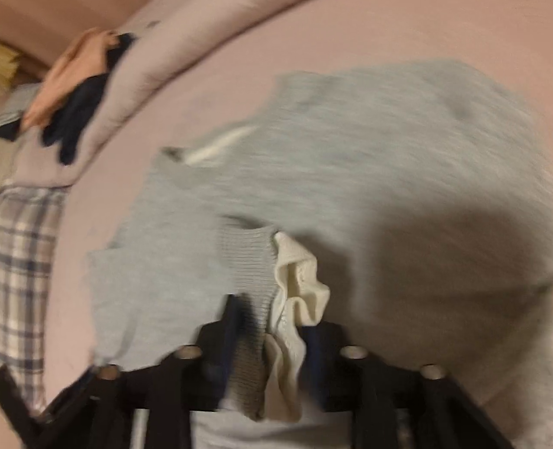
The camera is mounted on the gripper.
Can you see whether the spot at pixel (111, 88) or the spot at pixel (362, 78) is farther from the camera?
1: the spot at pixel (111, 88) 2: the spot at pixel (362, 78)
1: the spot at pixel (111, 88)
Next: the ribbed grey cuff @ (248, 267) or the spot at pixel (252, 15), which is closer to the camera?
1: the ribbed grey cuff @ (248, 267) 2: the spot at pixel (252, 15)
1: the ribbed grey cuff @ (248, 267)
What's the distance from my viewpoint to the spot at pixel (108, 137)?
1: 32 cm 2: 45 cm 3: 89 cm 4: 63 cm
2: 45 cm
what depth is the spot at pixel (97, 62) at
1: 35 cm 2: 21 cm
1: 35 cm
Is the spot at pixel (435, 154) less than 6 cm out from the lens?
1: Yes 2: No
2: No
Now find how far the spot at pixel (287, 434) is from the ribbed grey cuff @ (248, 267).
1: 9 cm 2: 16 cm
1: 9 cm
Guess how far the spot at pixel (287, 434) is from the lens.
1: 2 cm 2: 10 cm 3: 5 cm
2: 10 cm
